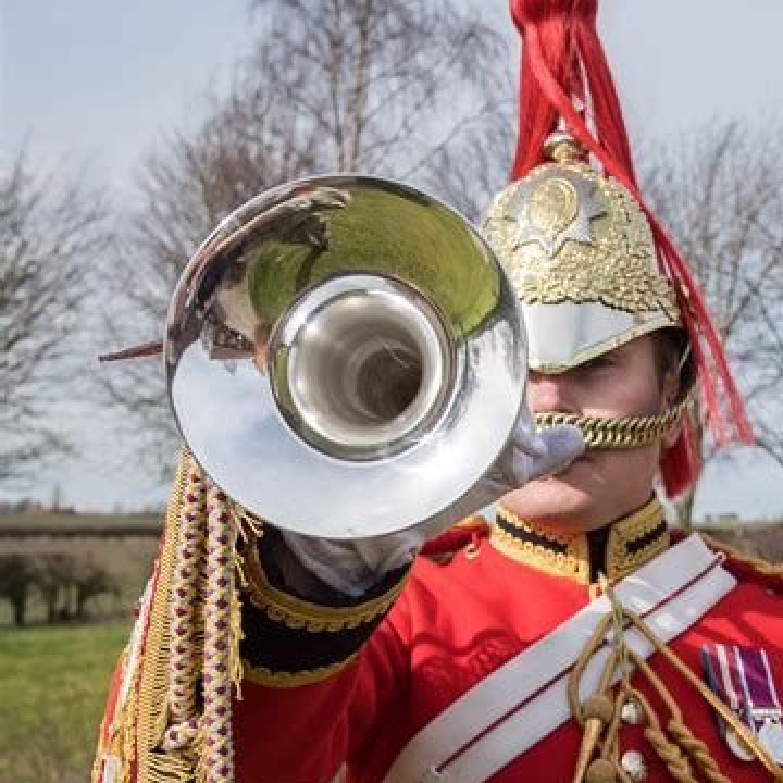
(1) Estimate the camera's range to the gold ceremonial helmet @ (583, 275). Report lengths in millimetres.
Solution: The distance between the lens and the gold ceremonial helmet @ (583, 275) is 1642 mm.
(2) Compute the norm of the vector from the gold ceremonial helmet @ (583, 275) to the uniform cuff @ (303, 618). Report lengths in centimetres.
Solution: Between the gold ceremonial helmet @ (583, 275) and the uniform cuff @ (303, 618), the distance is 49.5 cm.
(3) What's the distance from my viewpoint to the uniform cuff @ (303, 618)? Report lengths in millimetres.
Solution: In camera coordinates, the uniform cuff @ (303, 618) has a depth of 1271 mm.
